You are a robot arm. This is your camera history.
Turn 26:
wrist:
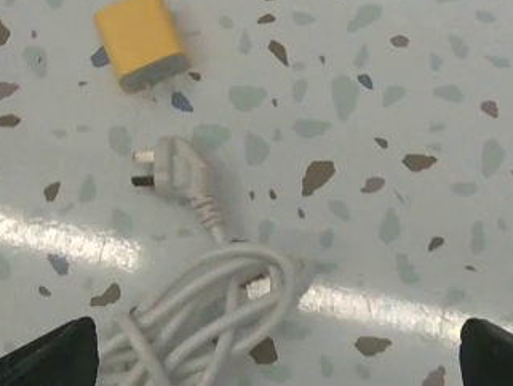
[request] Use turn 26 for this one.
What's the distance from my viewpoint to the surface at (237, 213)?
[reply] 364 mm
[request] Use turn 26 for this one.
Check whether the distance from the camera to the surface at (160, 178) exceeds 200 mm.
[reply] Yes
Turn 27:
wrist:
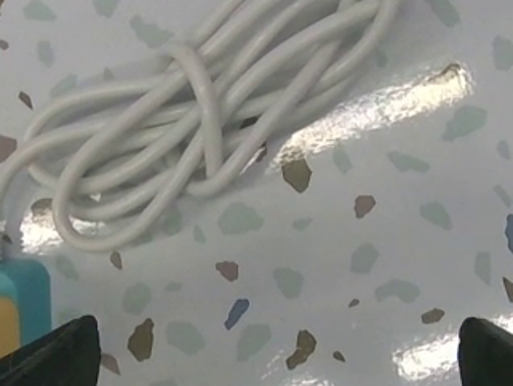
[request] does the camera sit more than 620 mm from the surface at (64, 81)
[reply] No
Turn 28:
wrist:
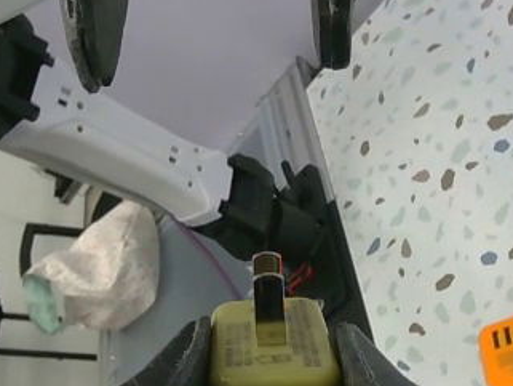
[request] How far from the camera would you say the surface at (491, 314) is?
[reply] 478 mm
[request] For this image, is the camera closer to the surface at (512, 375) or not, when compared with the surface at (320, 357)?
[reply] No
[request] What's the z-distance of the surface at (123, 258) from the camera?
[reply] 973 mm
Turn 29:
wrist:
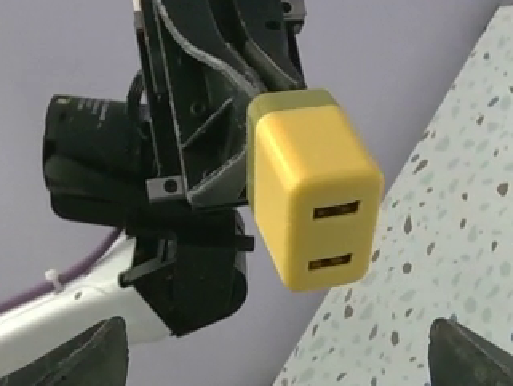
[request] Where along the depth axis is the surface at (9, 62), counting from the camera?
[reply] 763 mm
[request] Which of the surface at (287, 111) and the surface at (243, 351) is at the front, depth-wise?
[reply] The surface at (287, 111)
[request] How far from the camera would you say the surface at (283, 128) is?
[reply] 166 mm
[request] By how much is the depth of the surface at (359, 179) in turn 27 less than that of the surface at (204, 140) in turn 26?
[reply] 98 mm
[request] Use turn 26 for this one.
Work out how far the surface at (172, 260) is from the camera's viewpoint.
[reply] 361 mm
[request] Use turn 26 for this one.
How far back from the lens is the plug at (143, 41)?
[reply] 363 mm
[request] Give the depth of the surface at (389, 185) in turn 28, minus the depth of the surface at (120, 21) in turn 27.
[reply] 347 mm
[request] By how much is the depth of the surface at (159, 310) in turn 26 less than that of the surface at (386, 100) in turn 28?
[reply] 370 mm
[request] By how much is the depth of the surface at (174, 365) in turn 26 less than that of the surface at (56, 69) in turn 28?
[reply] 174 mm
